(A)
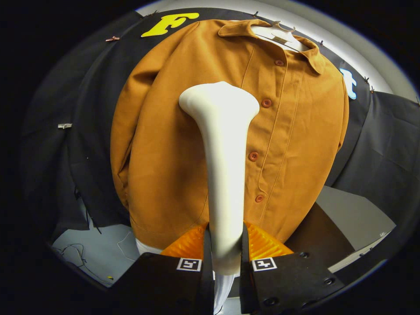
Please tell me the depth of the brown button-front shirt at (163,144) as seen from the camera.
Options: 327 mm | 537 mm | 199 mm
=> 199 mm
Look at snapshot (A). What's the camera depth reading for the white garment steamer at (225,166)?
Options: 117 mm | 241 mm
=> 117 mm
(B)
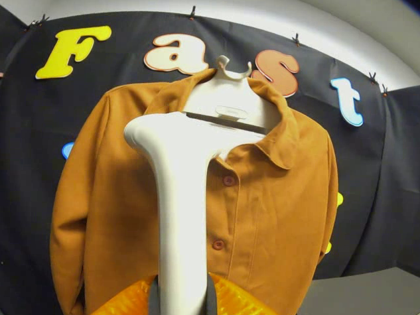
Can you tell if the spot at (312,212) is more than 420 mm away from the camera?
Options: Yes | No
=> No
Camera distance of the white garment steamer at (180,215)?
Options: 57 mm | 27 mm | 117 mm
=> 117 mm
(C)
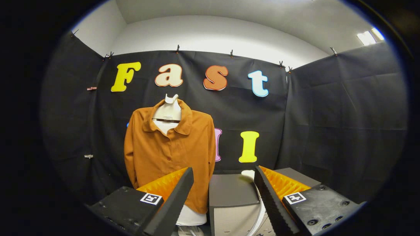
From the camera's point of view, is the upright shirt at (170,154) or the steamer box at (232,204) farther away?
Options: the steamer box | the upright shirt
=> the upright shirt
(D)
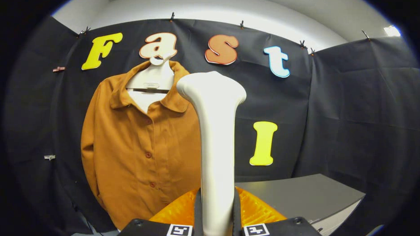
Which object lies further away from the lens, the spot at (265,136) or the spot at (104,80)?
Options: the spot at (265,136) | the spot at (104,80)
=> the spot at (265,136)
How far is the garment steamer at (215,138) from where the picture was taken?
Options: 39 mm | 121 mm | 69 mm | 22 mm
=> 121 mm
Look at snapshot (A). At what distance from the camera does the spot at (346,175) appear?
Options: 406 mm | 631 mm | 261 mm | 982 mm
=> 631 mm
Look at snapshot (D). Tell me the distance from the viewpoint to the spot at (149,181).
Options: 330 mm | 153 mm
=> 330 mm
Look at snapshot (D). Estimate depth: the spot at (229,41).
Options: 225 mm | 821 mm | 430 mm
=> 821 mm
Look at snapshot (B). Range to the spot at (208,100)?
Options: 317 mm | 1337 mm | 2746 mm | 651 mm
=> 317 mm
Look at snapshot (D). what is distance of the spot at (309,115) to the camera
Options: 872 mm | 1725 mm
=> 872 mm
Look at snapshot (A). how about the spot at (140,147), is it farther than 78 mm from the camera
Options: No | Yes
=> Yes
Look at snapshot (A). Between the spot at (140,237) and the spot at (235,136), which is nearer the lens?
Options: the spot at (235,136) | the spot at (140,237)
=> the spot at (235,136)
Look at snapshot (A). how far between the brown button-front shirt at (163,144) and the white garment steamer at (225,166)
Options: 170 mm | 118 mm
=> 118 mm
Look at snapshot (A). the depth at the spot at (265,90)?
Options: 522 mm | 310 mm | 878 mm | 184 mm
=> 184 mm
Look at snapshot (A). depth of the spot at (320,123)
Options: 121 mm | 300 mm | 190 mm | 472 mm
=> 190 mm
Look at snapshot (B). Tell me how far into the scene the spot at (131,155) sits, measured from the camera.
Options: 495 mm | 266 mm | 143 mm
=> 266 mm
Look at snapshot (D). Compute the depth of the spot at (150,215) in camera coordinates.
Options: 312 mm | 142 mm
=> 312 mm
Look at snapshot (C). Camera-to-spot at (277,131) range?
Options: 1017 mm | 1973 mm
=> 1017 mm
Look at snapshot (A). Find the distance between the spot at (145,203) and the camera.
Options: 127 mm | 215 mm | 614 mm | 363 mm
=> 215 mm
